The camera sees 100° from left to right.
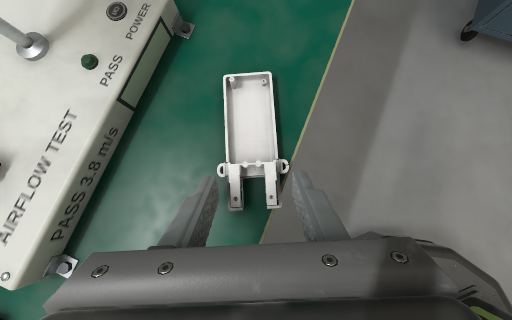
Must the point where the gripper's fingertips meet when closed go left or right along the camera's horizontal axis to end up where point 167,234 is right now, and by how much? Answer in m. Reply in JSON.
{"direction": "left", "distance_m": 0.040}

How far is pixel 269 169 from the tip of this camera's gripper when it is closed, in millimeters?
17

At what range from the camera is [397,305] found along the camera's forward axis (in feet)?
0.169

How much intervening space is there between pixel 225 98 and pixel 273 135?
2.08 inches

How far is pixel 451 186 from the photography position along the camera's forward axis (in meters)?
0.897

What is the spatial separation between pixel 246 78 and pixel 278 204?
11.5 centimetres

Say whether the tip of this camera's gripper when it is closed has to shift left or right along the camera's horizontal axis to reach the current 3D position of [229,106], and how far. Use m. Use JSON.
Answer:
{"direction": "left", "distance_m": 0.023}

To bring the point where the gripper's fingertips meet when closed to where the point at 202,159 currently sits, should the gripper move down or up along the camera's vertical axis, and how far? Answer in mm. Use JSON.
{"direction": "up", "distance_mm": 19}

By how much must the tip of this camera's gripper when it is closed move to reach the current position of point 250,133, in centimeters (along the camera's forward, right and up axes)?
(2.9, -0.4, 4.2)

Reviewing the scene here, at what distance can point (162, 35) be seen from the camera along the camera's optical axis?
19.5 centimetres

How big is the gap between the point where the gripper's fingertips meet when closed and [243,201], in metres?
0.026

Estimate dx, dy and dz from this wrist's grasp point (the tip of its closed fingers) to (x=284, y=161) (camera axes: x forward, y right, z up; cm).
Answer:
(1.8, 2.4, 1.8)

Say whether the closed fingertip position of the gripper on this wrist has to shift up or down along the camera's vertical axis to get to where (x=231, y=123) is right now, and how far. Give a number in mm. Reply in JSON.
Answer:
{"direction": "up", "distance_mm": 51}

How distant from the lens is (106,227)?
18.4 centimetres

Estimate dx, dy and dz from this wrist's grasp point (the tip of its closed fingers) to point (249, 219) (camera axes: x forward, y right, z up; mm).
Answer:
(18, -5, -31)

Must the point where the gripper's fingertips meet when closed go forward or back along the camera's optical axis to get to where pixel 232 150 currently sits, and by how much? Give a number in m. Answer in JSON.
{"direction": "forward", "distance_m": 0.026}

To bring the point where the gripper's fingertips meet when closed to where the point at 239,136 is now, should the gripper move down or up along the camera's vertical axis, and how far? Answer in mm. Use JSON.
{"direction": "up", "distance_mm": 40}

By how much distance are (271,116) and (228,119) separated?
3.8 centimetres

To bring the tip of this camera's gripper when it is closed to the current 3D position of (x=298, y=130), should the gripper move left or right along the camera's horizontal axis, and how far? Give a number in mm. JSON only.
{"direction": "right", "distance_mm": 38}

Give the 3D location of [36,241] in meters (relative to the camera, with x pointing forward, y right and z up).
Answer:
(0.156, -0.158, -0.059)
